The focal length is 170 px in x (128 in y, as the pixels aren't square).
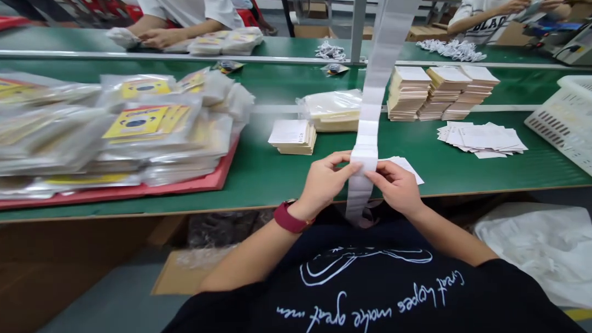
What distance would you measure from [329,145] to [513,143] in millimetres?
484

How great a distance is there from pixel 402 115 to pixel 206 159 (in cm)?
47.4

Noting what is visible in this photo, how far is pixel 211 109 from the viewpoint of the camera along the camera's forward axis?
42.1cm

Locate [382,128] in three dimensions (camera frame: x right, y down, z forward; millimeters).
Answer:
(249, -147, 449)

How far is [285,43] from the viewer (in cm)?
110.9

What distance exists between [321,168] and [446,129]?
41.9 cm

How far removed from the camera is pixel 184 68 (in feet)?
3.06

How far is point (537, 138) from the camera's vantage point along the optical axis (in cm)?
30.4

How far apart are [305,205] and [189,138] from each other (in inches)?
10.10

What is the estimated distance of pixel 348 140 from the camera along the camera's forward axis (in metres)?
0.42

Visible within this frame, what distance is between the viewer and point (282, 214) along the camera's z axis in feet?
0.88

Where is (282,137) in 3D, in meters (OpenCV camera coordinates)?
(-0.025, -0.082, 0.383)

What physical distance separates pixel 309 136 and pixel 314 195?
204 millimetres

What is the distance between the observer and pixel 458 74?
11.62 inches

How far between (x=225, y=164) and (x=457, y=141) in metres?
0.55

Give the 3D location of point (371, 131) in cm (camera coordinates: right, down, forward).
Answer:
(15.4, -9.6, 32.4)

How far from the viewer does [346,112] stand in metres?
0.37

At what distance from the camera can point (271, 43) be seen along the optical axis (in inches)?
39.07
